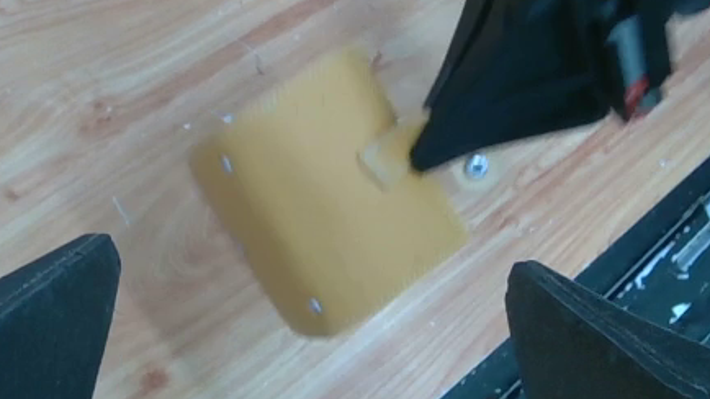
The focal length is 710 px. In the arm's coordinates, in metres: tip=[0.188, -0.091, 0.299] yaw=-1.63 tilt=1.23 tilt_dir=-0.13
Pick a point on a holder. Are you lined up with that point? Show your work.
Holder: pixel (328, 188)
Going straight down, the gripper lands at: (213, 376)
Gap right in the image ≈ 0.034 m
Gap up in the image ≈ 0.064 m
Image right, in the arm's axes = (cos(yaw), sin(yaw)) = (cos(-1.63), sin(-1.63)) = (-0.059, -0.998)
Image up, in the arm's axes = (-sin(yaw), cos(yaw)) = (0.998, -0.059)
Move = gap right × image right + gap up × image up = 0.034 × (-0.059, -0.998) + 0.064 × (0.998, -0.059) = (0.062, -0.038) m
New position = tip + move = (0.188, -0.091) + (0.062, -0.038) = (0.250, -0.129) m
Length of the move = √(0.062² + (-0.038)²) = 0.073 m
Lined up (within 0.02 m)? 0.073 ≥ 0.02, so no
